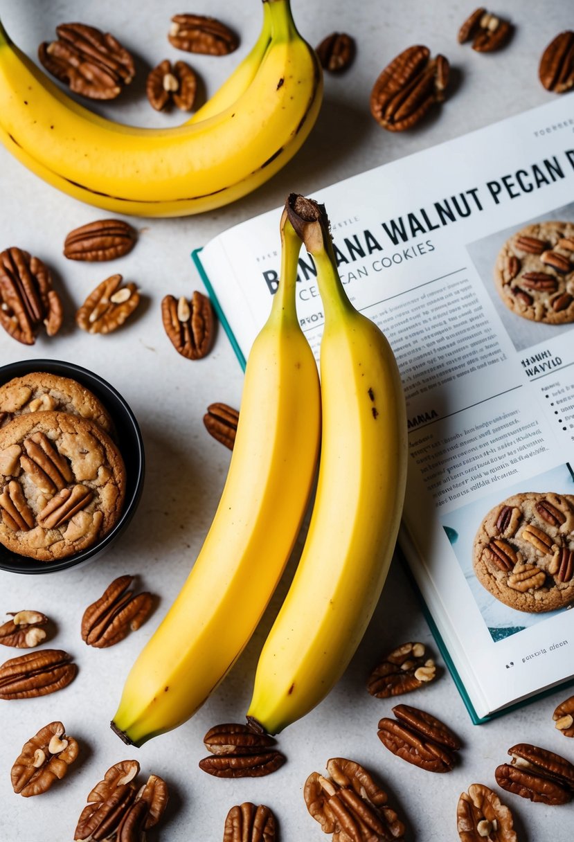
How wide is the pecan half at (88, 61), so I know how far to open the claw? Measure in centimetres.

2.7 centimetres wide.

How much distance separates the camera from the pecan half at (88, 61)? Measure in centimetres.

Roughly 47.0 centimetres from the viewpoint.

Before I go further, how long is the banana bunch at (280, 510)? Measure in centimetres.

Roughly 18.3 centimetres at its longest.

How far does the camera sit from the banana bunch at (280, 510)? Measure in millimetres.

Somewhere near 399 millimetres.

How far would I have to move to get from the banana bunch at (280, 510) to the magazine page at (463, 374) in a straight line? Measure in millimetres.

It's about 101 millimetres.

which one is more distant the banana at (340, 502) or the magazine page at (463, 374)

The magazine page is more distant.

